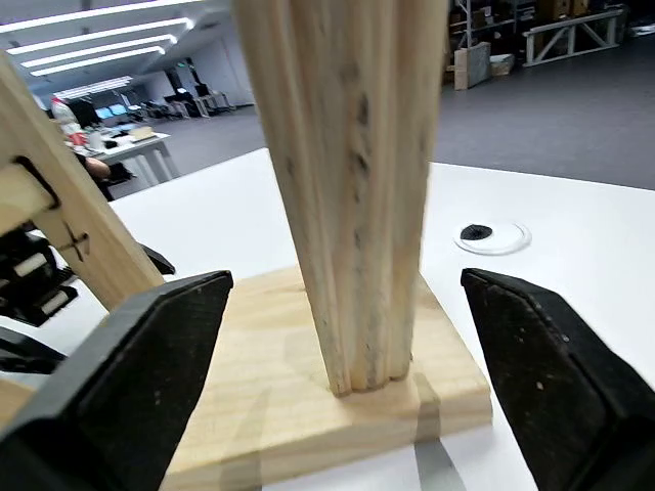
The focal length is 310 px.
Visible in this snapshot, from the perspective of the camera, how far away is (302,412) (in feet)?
0.462

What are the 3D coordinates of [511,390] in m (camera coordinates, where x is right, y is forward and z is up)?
(0.041, 0.074, -0.031)

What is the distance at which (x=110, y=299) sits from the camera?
0.216 meters

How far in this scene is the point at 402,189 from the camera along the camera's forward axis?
8.3 centimetres

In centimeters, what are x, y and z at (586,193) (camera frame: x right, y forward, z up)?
(22.7, 28.3, 6.1)

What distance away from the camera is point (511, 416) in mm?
74

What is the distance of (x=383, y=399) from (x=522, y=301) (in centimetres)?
9.0

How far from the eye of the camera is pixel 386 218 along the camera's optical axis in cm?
8.7

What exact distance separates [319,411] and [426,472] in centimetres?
5.2

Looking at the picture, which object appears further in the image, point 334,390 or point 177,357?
point 334,390

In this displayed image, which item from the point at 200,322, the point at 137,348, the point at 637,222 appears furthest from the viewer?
the point at 637,222

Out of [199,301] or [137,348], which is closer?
[137,348]

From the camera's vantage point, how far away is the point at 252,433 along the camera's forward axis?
138 millimetres

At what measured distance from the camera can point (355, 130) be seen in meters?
0.071

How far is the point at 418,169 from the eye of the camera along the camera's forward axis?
3.17 inches

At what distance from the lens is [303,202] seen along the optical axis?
3.23 inches

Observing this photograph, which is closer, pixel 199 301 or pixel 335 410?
pixel 199 301

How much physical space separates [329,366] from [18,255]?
245 mm

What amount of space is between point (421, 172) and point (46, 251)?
11.33 inches

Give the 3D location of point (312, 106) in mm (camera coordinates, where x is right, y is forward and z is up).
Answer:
(-5, 68, 34)

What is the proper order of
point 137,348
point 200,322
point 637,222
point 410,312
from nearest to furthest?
point 137,348
point 200,322
point 410,312
point 637,222

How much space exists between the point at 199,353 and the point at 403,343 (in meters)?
0.079

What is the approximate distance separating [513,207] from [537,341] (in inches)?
10.65
